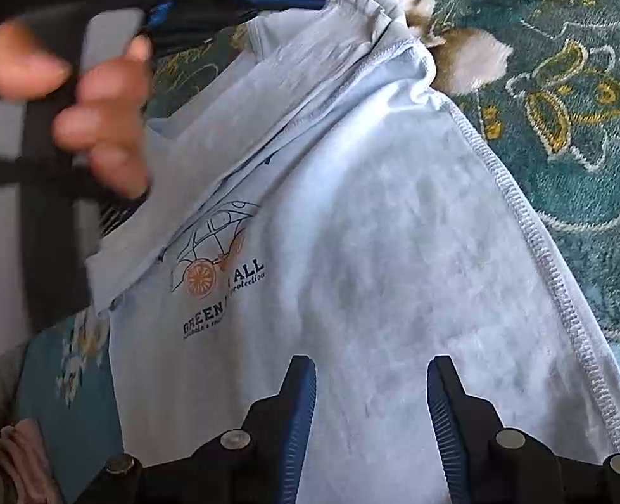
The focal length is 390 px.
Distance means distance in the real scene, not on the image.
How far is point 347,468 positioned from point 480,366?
3.10 inches

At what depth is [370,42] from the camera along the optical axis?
0.215 metres

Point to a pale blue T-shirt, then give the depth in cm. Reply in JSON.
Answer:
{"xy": [370, 276], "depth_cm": 18.6}

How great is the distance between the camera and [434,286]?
0.165m

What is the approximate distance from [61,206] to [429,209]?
152 millimetres

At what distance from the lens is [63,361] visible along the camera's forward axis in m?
0.411

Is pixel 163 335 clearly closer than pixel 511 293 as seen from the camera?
No

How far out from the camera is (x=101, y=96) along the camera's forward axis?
102mm

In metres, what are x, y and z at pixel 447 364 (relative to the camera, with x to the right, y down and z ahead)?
(0.039, 0.033, 0.104)

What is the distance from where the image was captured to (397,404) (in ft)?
0.517

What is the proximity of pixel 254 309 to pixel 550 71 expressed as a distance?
20.7 cm

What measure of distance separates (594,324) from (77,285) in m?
0.177

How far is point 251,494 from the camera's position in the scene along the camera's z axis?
6.5 centimetres

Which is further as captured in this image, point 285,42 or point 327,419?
point 285,42

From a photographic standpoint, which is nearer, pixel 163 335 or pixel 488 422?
pixel 488 422

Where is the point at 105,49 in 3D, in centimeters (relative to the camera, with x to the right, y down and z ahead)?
(-6.9, -6.5, 10.2)

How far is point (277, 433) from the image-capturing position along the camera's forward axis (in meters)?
0.083

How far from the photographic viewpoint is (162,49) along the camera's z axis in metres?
0.179
